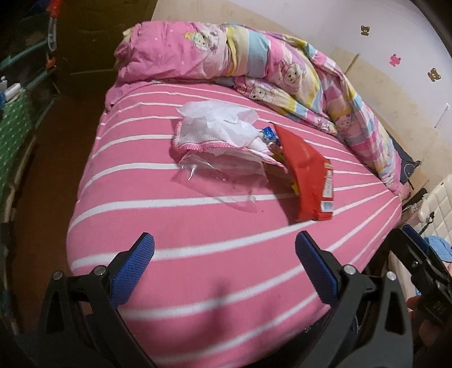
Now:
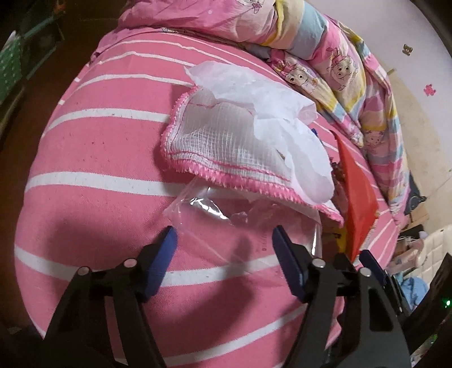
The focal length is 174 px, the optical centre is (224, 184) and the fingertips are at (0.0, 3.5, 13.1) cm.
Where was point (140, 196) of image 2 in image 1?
[166, 170]
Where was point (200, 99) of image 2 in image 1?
[187, 122]
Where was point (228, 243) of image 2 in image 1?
[214, 186]
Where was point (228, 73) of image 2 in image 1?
[199, 106]
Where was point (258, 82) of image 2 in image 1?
[213, 108]
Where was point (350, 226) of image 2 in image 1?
[293, 173]
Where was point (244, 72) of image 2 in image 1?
[207, 104]
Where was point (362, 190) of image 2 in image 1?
[297, 147]
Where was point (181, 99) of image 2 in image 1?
[178, 124]
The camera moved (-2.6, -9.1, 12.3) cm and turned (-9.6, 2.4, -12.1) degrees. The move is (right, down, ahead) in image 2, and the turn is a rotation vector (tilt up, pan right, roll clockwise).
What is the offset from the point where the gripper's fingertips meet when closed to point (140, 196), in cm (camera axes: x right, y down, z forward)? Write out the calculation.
Same point in image 1: (166, 170)
Lens distortion: small
Without the rotation = (166, 170) rotated by (9.6, -2.4, 12.1) degrees = (163, 126)
Parallax in y = 126 − 196 = -70 px
Pixels from centre = 126 − 184 = -58 px
Depth = (focal length × move down − pixels from centre × move ahead) ÷ parallax = (174 × (-9.1) − (-58) × 12.3) ÷ (-70) = (-1583.4 − (-713.4)) ÷ (-70) = -870 ÷ (-70) = 12.4 cm
Right of the camera ≈ -6.5 cm
Down from the camera ≈ 0.9 cm
Offset = (right, down, depth) − fingertips = (-6.5, 0.9, 12.4) − (0.0, 3.5, 13.1) = (-6.5, -2.6, -0.7) cm
Between the fingers? no
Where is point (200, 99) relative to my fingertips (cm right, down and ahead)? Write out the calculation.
Same point in image 1: (187, 122)
Lens distortion: too large to triangulate
Depth ≈ 11.4 cm
Right of the camera ≈ -1.7 cm
Down from the camera ≈ -6.2 cm
Offset = (right, down, depth) − fingertips = (-1.7, -6.2, 11.4) − (0.0, 3.5, 13.1) = (-1.7, -9.7, -1.7) cm
Between the fingers? no
